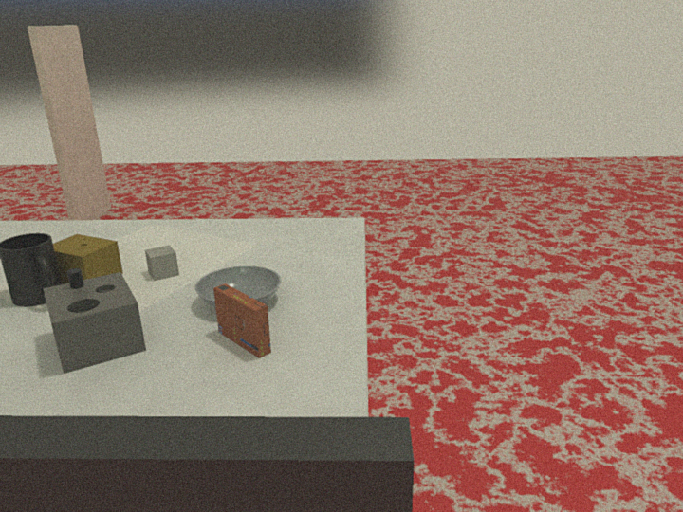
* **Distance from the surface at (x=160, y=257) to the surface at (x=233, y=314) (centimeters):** 25.1
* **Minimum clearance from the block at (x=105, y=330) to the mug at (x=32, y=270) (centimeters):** 7.0
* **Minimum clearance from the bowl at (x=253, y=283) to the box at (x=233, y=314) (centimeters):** 1.4
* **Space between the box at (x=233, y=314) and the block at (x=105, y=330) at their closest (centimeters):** 9.1
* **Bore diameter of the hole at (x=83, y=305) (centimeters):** 3.6
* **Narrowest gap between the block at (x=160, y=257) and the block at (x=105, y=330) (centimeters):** 11.3
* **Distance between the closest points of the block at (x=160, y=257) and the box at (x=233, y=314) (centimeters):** 20.5
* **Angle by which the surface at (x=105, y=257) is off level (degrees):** 90
